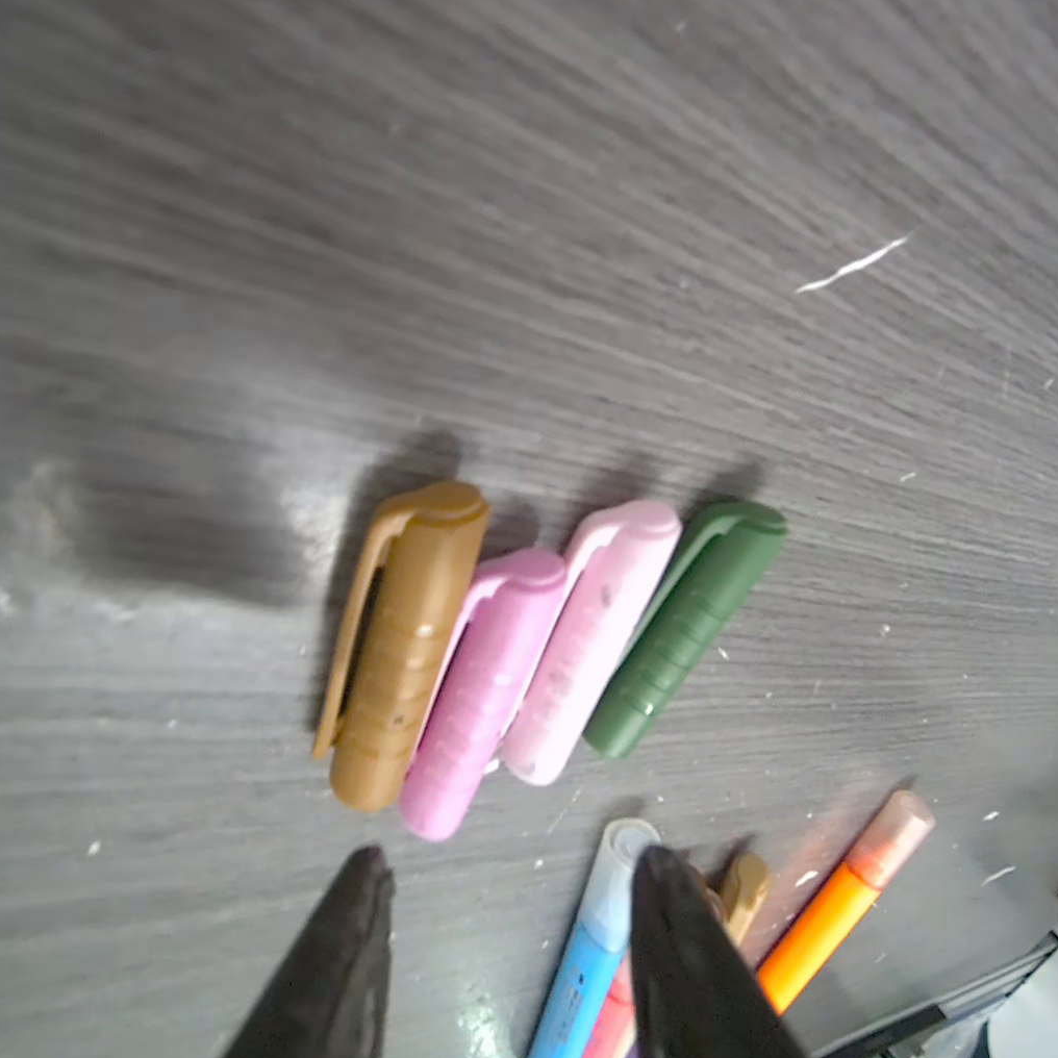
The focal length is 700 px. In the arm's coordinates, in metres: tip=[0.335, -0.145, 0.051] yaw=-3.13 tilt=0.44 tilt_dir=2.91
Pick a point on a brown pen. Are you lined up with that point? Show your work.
Brown pen: pixel (428, 528)
Spot straight below the gripper: (424, 725)
Error right in the image ~ 0.003 m
Error up in the image ~ 0.037 m
Image right, in the arm's axes = (cos(yaw), sin(yaw)) = (cos(-3.13), sin(-3.13)) = (-1.000, -0.012)
Image up, in the arm's axes = (-sin(yaw), cos(yaw)) = (0.012, -1.000)
Move = error right * image right + error up * image up = 0.003 * (-1.000, -0.012) + 0.037 * (0.012, -1.000) = (-0.003, -0.037) m
New position = tip + move = (0.335, -0.145) + (-0.003, -0.037) = (0.332, -0.182) m
Length of the move = sqrt((-0.003)**2 + (-0.037)**2) = 0.037 m
Lined up (within 0.02 m)? 0.037 >= 0.02, so no
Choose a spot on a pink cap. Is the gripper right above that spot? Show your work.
Pink cap: pixel (900, 827)
Spot straight below the gripper: (424, 725)
Error right in the image ~ 0.180 m
Error up in the image ~ -0.146 m
Image right, in the arm's axes = (cos(yaw), sin(yaw)) = (cos(-3.13), sin(-3.13)) = (-1.000, -0.012)
Image up, in the arm's axes = (-sin(yaw), cos(yaw)) = (0.012, -1.000)
Move = error right * image right + error up * image up = 0.180 * (-1.000, -0.012) + (-0.146) * (0.012, -1.000) = (-0.182, 0.144) m
New position = tip + move = (0.335, -0.145) + (-0.182, 0.144) = (0.153, -0.001) m
Length of the move = sqrt((-0.182)**2 + 0.144**2) = 0.232 m
Lined up (within 0.02 m)? 0.232 >= 0.02, so no
